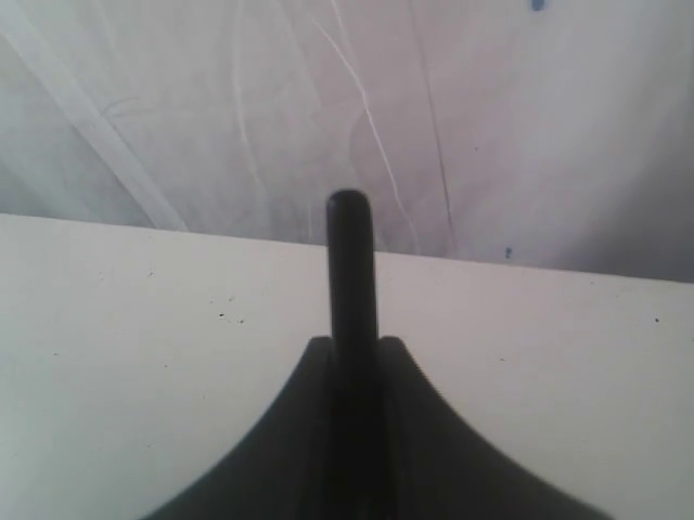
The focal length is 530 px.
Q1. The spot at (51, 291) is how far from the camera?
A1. ~486 mm.

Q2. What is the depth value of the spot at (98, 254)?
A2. ~508 mm.

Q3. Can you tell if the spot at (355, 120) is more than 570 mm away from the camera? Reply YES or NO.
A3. NO.

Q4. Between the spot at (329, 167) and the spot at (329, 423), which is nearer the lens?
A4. The spot at (329, 423).

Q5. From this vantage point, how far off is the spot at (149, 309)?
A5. ~437 mm.

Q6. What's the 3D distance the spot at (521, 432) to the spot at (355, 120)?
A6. ~273 mm.

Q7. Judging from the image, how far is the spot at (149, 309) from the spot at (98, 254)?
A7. ~111 mm.

